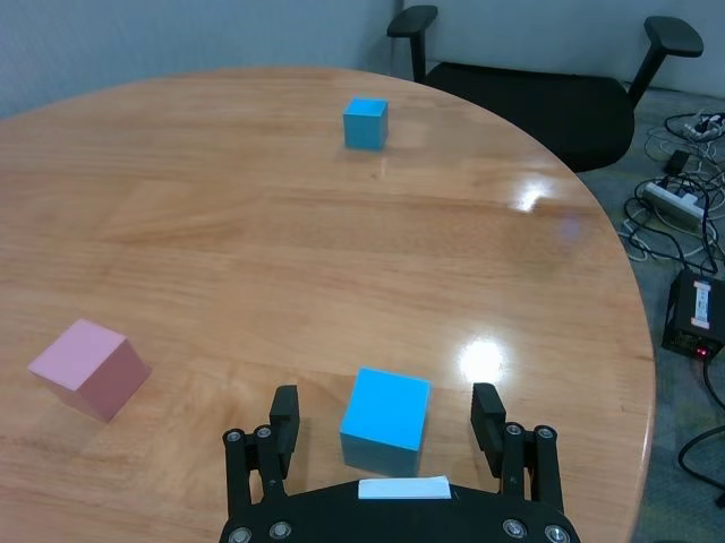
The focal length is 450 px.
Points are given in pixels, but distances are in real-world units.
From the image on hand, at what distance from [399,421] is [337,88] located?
37.9 cm

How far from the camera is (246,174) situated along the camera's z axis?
347mm

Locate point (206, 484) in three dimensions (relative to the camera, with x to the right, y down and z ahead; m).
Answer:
(-0.062, 0.087, 0.183)

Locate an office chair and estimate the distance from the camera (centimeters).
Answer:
[545, 85], 117.9 centimeters

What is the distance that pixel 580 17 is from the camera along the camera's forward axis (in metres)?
1.121

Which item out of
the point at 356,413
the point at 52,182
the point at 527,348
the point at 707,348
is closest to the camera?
the point at 356,413

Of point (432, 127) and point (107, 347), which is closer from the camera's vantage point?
point (107, 347)

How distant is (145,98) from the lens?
1.515 ft

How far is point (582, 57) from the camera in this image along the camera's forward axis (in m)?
1.180

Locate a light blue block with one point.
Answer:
[384,419]

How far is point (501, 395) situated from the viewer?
0.670 feet

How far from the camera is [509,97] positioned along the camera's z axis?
113.7cm

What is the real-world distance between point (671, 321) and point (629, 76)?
659 millimetres

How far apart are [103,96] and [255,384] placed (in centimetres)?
41.7

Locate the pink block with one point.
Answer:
[91,368]

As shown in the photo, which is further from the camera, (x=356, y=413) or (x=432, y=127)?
(x=432, y=127)

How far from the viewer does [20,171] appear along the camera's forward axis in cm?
37.2

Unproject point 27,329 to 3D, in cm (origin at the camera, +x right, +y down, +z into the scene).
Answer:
(-18.6, 3.0, 24.8)

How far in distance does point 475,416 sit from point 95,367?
6.32 inches

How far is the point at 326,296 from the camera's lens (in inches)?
9.97
